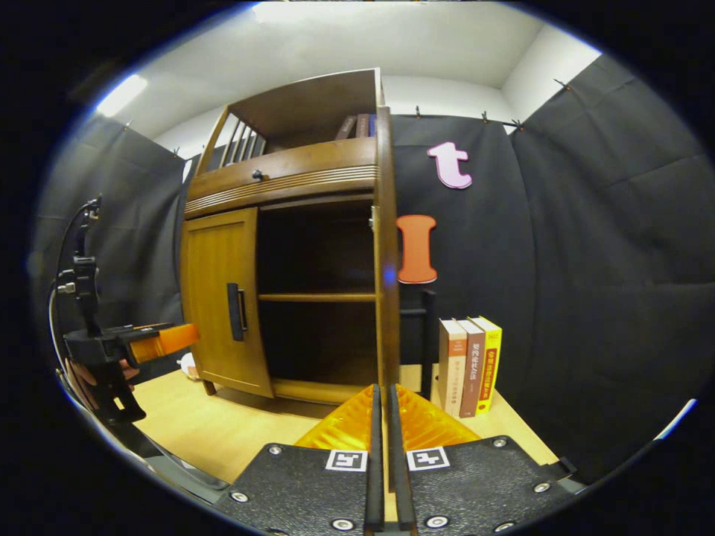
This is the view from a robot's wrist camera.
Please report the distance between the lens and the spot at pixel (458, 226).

0.938 meters

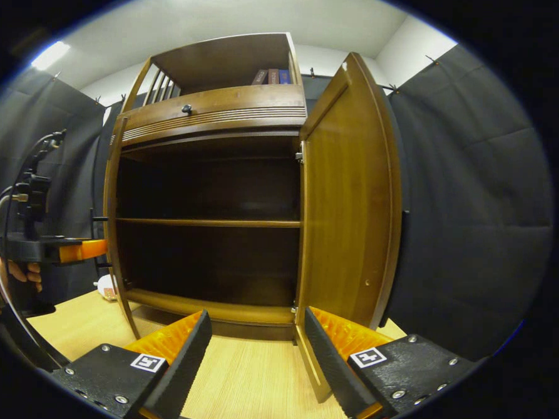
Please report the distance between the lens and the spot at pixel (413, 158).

0.916 meters

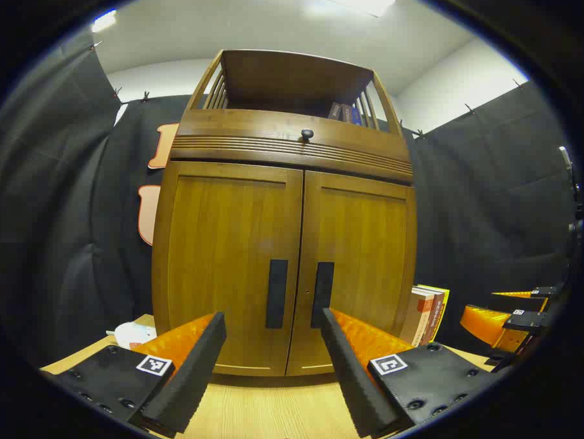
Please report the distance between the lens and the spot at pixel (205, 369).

0.074 meters

